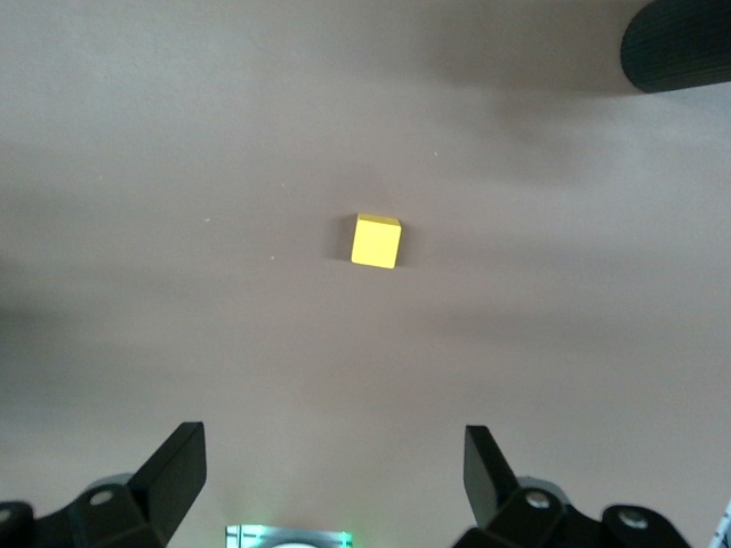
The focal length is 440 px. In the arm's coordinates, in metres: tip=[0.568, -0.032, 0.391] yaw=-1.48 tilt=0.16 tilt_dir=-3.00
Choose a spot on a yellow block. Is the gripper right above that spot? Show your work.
Yellow block: at (377, 239)
Where the gripper would land: (353, 246)
Error right in the picture ≈ 0.027 m
Error up in the picture ≈ 0.009 m
Picture right, in the arm's axes = (cos(yaw), sin(yaw)) = (cos(-1.48), sin(-1.48)) = (0.091, -0.996)
Picture up, in the arm's axes = (-sin(yaw), cos(yaw)) = (0.996, 0.091)
Move = error right × picture right + error up × picture up = 0.027 × (0.091, -0.996) + 0.009 × (0.996, 0.091) = (0.011, -0.026) m
New position = tip + move = (0.568, -0.032) + (0.011, -0.026) = (0.579, -0.058) m
Length of the move = √(0.011² + (-0.026)²) = 0.028 m
Lined up (within 0.02 m)? 0.028 ≥ 0.02, so no
